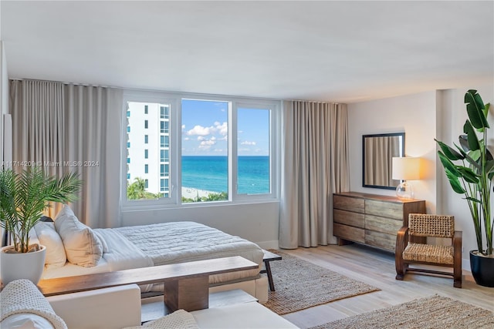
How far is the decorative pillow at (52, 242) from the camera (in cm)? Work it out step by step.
Edge pixels: (43, 221), (57, 267)
Real span: about 36.8 cm
Span in the image = sqrt((57 - 43)^2 + (267 - 221)^2) = 48 px
Focal length: about 400 px
Depth = focal length * real span / span in the image = 400 * 36.8 / 48 = 306.7 cm
